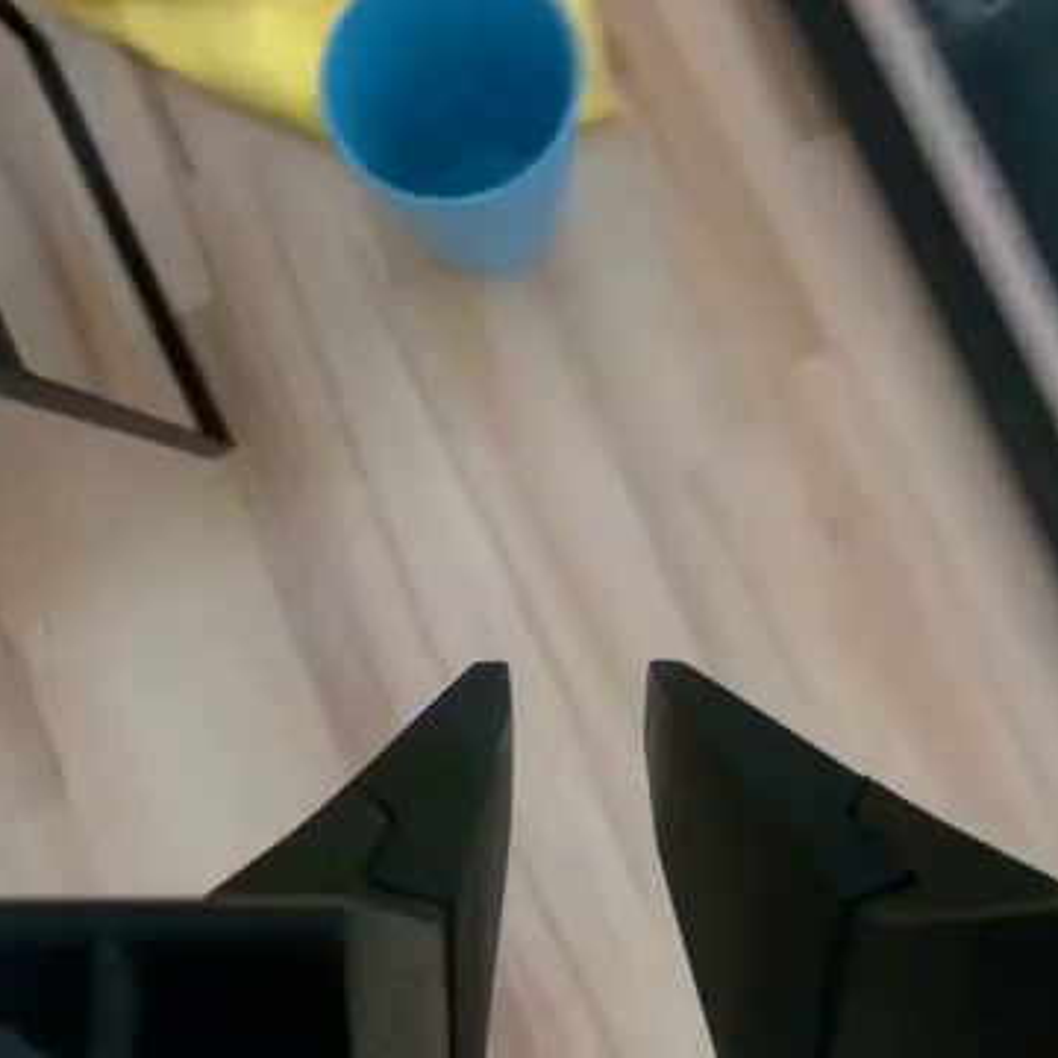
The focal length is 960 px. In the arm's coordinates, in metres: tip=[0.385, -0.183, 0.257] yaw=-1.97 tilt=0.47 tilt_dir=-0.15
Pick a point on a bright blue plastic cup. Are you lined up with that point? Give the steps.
Bright blue plastic cup: at (454, 72)
Going straight down, the gripper lands at: (614, 643)
Gap right in the image ≈ -0.052 m
Gap up in the image ≈ 0.198 m
Image right, in the arm's axes = (cos(yaw), sin(yaw)) = (cos(-1.97), sin(-1.97)) = (-0.389, -0.921)
Image up, in the arm's axes = (-sin(yaw), cos(yaw)) = (0.921, -0.389)
Move = gap right × image right + gap up × image up = -0.052 × (-0.389, -0.921) + 0.198 × (0.921, -0.389) = (0.203, -0.029) m
Goal = tip + move = (0.385, -0.183) + (0.203, -0.029) = (0.588, -0.212) m
Length of the move = √(0.203² + (-0.029)²) = 0.205 m
Lined up (within 0.02 m)? 0.205 ≥ 0.02, so no
